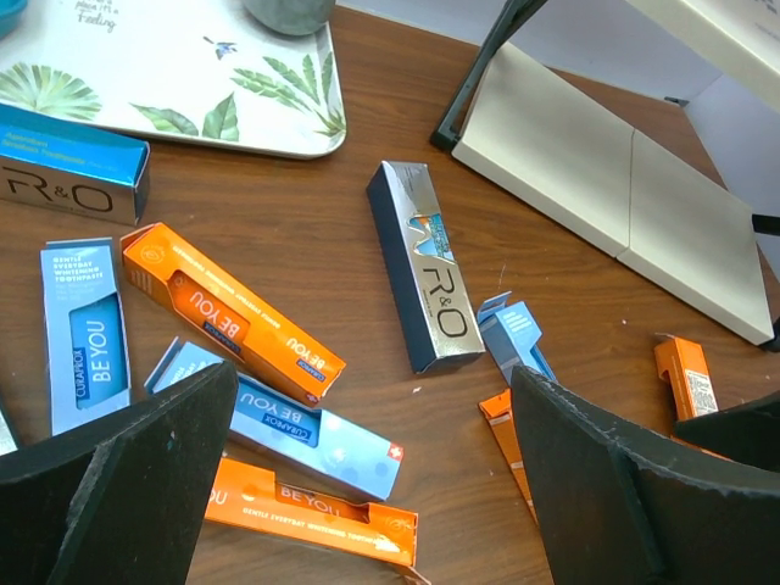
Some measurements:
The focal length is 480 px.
Input: Gripper needs clearance from the slanted light blue box located at (510, 332). Right or left?
(a) right (b) left
Output: (b) left
Input: Relative to the slanted light blue box located at (510, 332), is the orange box located at (248, 499) up or down in the image?
(a) down (b) up
Output: (a) down
Input: Would getting the orange box located at (248, 499) to the slanted light blue box located at (510, 332) involve moving it closer to the camera or farther from the camera?
(a) farther (b) closer
Output: (a) farther
Input: The gripper won't move. Which way, right or left in this image, does the orange box located at (248, 499) have to travel to get in line with it?
(a) right (b) left
Output: (a) right
